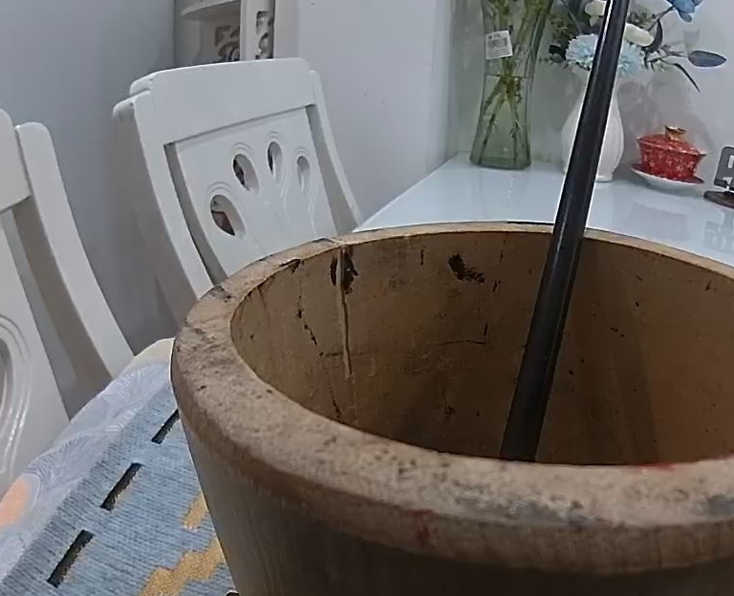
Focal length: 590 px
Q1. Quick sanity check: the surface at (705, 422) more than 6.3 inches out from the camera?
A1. No

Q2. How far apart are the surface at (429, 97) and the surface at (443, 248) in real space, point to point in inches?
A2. Around 29 inches

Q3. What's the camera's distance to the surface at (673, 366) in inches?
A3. Around 4 inches

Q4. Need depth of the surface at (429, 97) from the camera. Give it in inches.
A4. Around 31 inches

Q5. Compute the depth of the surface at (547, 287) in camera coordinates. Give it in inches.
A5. Around 4 inches

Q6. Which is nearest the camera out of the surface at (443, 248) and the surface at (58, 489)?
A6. The surface at (443, 248)

